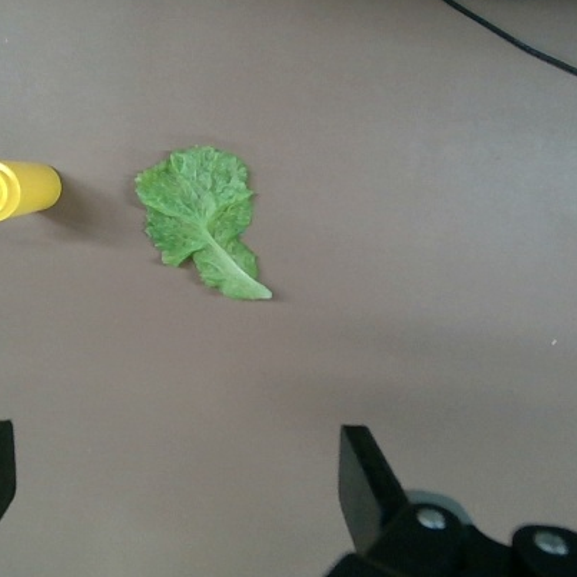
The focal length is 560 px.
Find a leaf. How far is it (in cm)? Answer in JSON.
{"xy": [196, 198], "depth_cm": 54.8}
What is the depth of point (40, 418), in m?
0.59
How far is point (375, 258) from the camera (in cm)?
57.7
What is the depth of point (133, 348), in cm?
58.1
